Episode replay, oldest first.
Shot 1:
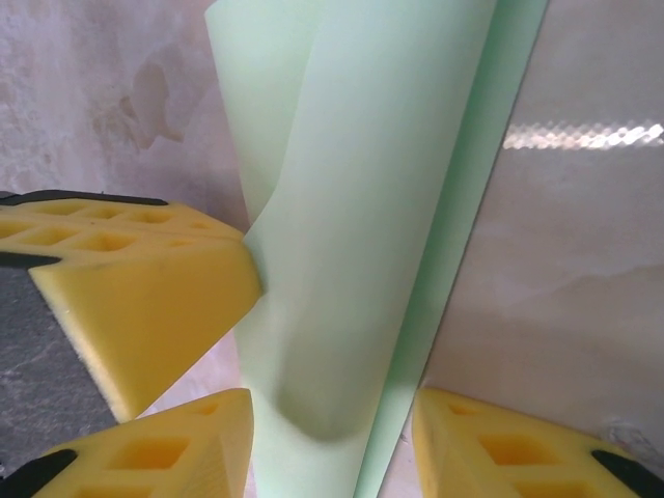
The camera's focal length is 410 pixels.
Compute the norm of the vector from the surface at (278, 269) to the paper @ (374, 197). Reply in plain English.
Close to 29 mm.
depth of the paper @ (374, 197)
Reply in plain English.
75 mm, roughly.
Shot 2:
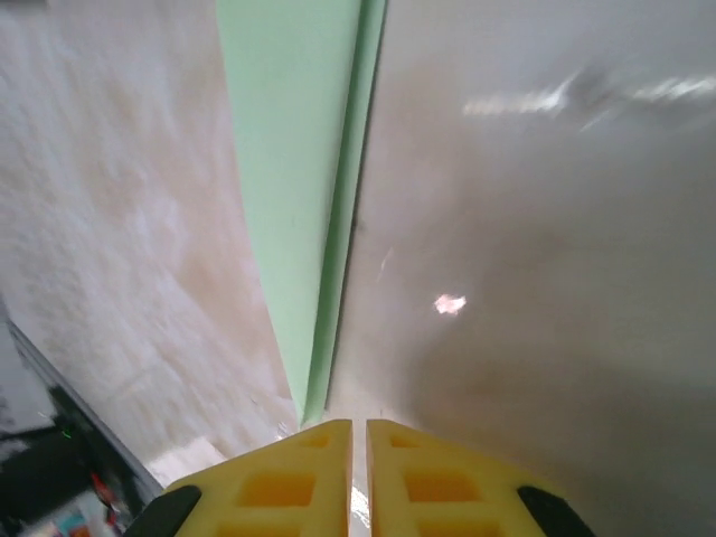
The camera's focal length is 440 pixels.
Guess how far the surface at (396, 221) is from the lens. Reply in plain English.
That's 84 mm.
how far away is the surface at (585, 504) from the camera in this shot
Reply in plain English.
It's about 75 mm away.
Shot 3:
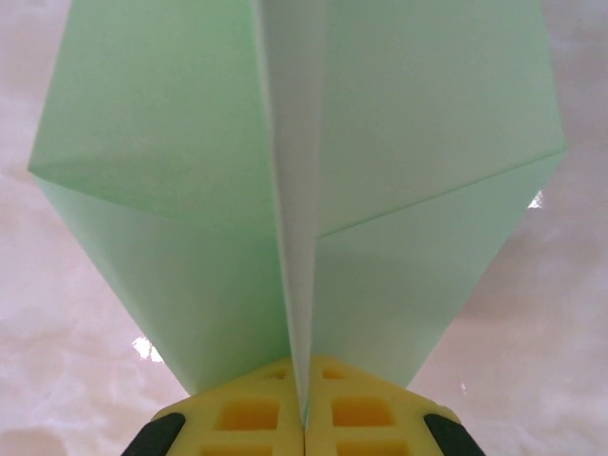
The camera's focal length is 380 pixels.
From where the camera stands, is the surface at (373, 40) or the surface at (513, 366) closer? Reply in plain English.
The surface at (373, 40) is nearer.
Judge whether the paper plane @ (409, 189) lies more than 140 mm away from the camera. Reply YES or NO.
NO
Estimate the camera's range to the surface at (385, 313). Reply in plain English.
Depth: 94 mm.
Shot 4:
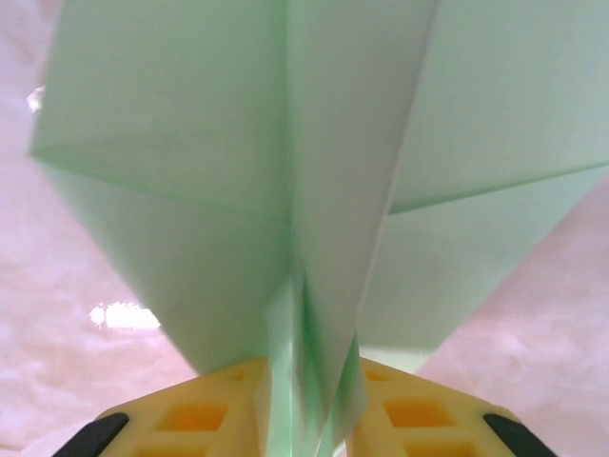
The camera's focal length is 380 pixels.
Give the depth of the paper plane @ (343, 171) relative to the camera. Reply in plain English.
It's 84 mm away.
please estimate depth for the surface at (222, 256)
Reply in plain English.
93 mm or so.
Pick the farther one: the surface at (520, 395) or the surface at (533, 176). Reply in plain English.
Probably the surface at (520, 395).
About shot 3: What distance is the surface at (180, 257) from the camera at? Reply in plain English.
Maybe 93 mm.
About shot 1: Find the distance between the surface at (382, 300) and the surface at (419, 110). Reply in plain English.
37 mm or so.
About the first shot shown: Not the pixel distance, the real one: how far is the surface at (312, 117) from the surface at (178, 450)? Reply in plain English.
Around 65 mm, point to point.
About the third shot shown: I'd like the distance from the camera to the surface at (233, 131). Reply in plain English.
Close to 84 mm.
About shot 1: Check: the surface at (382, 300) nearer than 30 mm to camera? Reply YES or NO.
NO
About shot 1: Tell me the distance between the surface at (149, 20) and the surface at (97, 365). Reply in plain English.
Just about 116 mm.
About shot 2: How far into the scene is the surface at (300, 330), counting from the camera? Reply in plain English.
I'd say 116 mm.
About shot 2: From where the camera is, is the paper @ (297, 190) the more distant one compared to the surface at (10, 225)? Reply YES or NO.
NO
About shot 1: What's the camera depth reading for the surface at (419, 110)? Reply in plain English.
About 67 mm.
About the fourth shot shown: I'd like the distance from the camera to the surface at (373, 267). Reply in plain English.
I'd estimate 92 mm.
